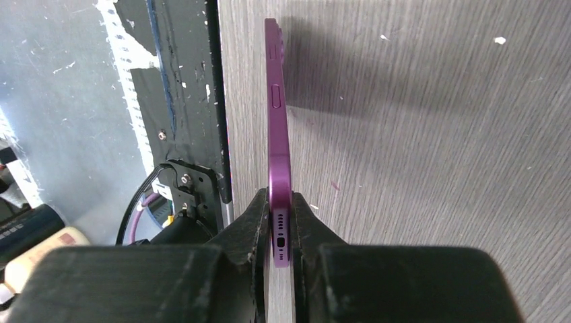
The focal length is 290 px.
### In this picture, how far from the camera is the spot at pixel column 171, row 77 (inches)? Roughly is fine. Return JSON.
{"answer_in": 11}

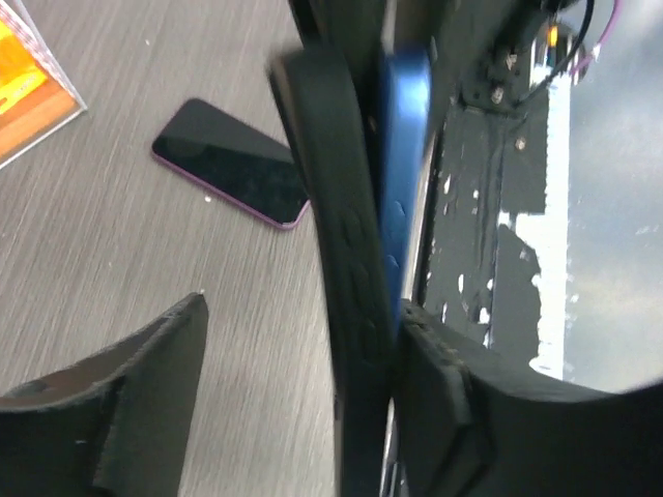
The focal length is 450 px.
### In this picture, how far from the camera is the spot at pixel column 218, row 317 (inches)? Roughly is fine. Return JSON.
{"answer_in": 14}

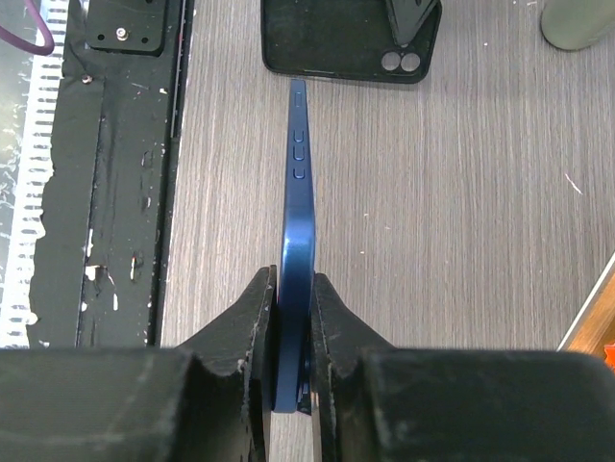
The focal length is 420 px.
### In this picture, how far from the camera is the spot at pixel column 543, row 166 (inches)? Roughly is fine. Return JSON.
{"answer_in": 16}

